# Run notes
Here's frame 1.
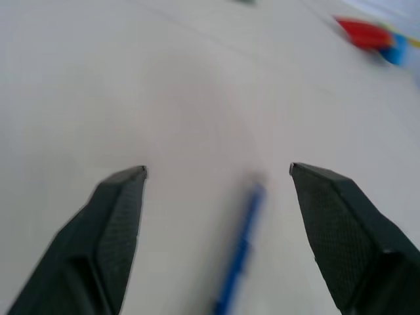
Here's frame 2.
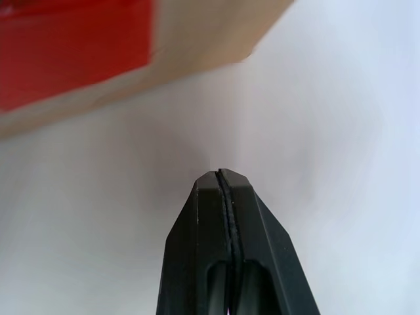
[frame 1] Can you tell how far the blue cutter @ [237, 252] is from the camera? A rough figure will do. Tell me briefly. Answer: It's 143 millimeters away.
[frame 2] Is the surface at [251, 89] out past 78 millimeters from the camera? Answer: Yep
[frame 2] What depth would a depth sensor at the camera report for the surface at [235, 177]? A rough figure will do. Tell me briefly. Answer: Somewhere near 82 millimeters.
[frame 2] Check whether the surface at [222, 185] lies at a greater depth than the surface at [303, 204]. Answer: Nope
